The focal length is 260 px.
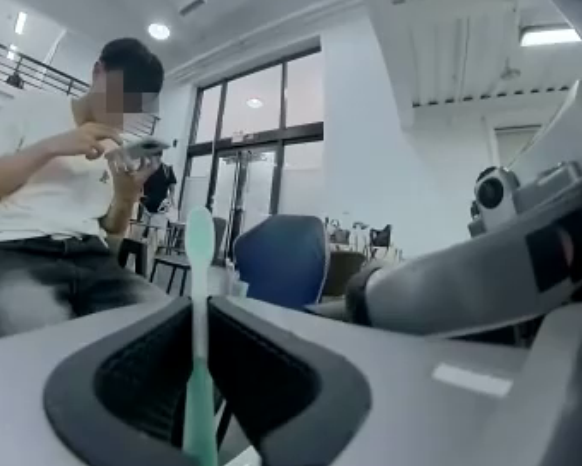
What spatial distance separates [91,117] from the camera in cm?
48.4

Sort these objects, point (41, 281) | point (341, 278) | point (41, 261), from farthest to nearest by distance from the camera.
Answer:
1. point (341, 278)
2. point (41, 261)
3. point (41, 281)

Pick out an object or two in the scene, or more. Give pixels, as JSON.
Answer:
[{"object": "toothbrush", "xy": [201, 254]}]

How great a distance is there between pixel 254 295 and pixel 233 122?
16.350ft

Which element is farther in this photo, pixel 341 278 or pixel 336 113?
pixel 336 113

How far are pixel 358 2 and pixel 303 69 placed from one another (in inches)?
63.70

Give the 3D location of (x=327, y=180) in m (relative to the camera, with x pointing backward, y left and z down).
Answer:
(-3.993, -0.573, -0.769)

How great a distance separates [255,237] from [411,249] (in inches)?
113.10

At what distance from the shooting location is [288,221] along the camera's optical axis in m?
1.224

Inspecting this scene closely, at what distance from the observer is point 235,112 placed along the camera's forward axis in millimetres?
5228

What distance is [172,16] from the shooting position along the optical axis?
397.0 cm

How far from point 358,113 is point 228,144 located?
9.123ft

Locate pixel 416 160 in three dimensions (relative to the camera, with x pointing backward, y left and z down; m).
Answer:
(-3.505, -1.745, -0.900)

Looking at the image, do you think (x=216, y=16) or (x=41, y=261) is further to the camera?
(x=216, y=16)

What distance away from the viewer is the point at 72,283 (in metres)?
0.362

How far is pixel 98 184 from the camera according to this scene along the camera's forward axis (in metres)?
0.550

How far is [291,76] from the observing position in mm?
4692

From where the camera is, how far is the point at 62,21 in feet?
9.101
